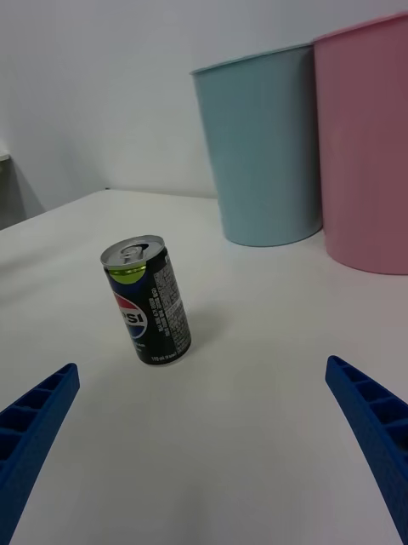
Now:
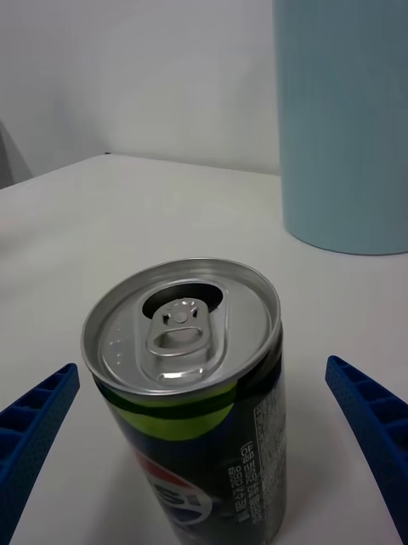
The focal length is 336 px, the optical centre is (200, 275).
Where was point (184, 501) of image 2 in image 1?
[137, 320]
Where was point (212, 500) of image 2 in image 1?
[146, 317]
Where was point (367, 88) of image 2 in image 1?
[244, 154]
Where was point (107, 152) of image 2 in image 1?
[106, 188]
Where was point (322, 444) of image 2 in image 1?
[212, 327]
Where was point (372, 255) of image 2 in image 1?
[269, 246]
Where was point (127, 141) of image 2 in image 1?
[122, 179]
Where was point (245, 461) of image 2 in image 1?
[154, 296]
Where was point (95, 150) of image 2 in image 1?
[97, 186]
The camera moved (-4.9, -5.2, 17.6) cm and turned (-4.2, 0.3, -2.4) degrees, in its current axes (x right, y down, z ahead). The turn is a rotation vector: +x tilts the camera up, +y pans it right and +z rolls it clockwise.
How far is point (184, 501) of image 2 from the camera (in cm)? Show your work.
Same point in image 1: (137, 320)
Lens distortion: too large to triangulate
Depth ≈ 9.5 cm
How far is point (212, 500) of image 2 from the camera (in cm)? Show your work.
Same point in image 1: (146, 317)
Lens distortion: small
Without the rotation = (146, 317) rotated by (4.2, -0.3, 2.4) degrees = (143, 290)
Disparity in y = 290 - 500 = -210 px
Pixels from centre = 290 - 275 = 15 px
Depth = (focal length × move down - pixels from centre × move ahead) / disparity = (336 × (-5.2) - 15 × 17.6) / (-210) = (-1747.2 - 264) / (-210) = -2011.2 / (-210) = 9.6 cm
